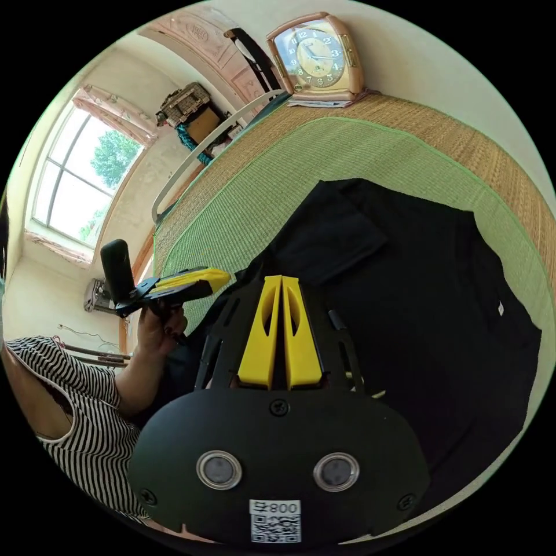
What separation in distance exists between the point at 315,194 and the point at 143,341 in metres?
0.34

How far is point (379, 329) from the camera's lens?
0.14 metres

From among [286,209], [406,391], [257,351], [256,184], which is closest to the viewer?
[257,351]

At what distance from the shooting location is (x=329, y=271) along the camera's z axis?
177mm

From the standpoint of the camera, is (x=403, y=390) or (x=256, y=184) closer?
(x=403, y=390)

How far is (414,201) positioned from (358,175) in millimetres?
97

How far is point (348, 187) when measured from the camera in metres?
0.18

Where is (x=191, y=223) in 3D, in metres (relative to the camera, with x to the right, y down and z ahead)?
(-0.248, -0.171, 0.409)

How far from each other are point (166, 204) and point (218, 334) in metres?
2.93

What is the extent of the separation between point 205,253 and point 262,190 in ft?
0.59

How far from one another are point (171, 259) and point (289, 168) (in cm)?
38.9

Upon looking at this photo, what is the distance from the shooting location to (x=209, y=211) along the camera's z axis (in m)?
0.37

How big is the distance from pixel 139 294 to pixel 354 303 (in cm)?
28.0

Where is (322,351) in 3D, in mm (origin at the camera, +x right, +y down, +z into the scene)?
(20, 31, 68)

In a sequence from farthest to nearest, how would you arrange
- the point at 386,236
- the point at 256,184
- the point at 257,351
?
1. the point at 256,184
2. the point at 386,236
3. the point at 257,351

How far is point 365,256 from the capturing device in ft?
0.53

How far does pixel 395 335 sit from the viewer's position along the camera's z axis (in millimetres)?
127

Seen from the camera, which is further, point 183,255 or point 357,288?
point 183,255

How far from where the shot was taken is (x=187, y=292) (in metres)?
0.18

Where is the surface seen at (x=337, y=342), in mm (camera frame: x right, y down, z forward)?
(29, 28, 72)

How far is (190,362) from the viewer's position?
24.3cm

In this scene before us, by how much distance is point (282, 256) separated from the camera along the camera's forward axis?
0.21 metres
